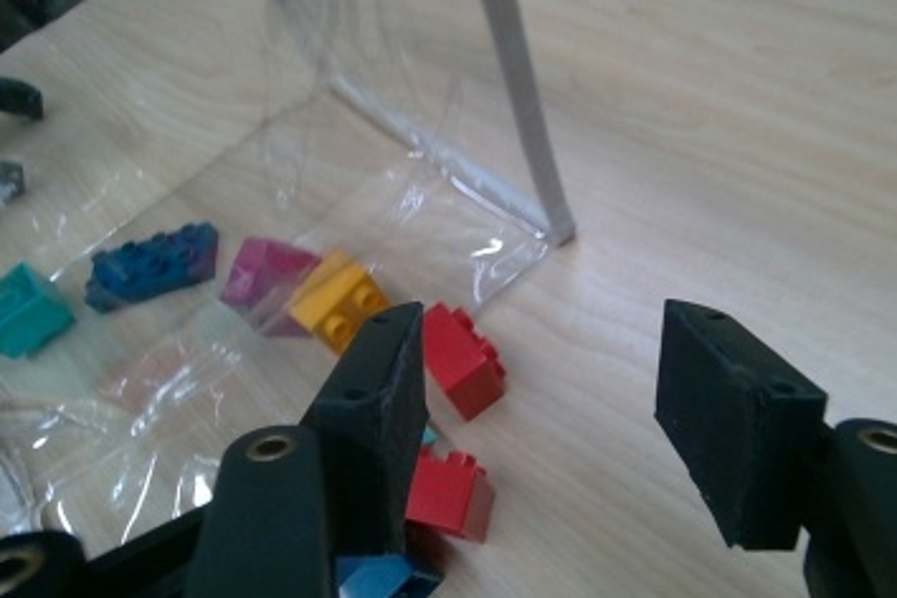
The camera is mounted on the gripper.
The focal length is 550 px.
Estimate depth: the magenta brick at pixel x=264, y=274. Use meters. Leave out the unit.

0.222

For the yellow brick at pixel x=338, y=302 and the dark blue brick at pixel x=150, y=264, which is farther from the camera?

dark blue brick

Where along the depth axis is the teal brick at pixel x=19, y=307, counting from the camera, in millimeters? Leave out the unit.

258

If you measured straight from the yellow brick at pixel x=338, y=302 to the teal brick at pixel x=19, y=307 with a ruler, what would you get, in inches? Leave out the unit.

6.8

